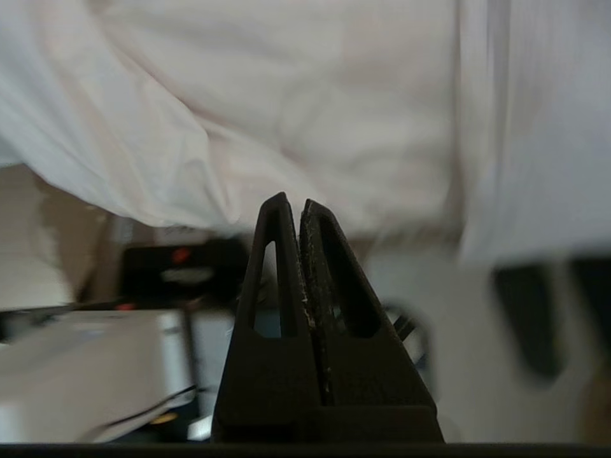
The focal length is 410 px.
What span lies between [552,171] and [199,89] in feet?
0.957

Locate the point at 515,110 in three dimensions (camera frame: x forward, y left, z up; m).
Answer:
(0.319, -0.154, 0.088)

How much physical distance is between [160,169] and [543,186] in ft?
1.051

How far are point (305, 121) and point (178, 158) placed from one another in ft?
0.369

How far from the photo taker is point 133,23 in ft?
1.053

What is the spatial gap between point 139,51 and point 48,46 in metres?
0.068

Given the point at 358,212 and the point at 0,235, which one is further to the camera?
the point at 0,235

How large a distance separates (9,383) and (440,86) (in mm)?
459

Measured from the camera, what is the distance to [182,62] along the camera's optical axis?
33.3 centimetres

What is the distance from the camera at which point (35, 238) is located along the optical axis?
3.721ft

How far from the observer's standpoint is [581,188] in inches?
13.64

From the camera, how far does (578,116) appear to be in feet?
1.007

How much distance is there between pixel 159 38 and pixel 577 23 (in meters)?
0.294

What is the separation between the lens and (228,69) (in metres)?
0.327

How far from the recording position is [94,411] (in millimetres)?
404

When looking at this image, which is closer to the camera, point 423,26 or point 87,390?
point 423,26

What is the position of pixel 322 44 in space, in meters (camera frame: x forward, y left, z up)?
(0.307, -0.012, 0.137)

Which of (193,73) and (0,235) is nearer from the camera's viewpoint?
(193,73)

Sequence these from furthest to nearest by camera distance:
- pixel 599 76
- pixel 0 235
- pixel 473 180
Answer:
1. pixel 0 235
2. pixel 473 180
3. pixel 599 76

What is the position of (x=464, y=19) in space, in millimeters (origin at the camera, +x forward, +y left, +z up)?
(292, -108, 144)

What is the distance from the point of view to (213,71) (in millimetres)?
331

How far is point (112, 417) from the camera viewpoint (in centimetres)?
42.5

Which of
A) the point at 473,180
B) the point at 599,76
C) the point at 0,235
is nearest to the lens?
the point at 599,76
